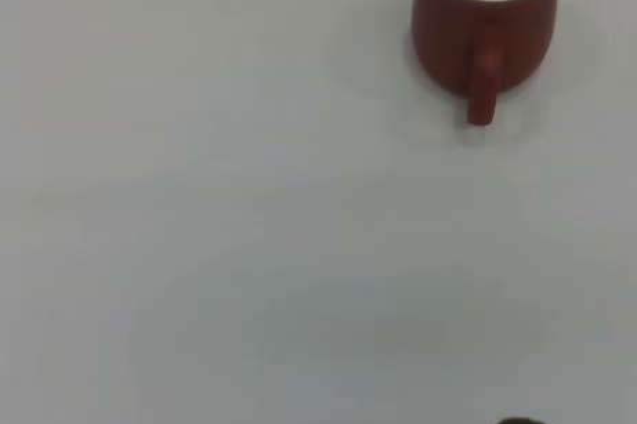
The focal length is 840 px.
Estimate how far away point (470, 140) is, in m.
0.557
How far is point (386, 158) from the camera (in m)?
0.552
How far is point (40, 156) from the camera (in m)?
0.558
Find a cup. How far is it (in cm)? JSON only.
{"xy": [464, 14], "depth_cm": 49.2}
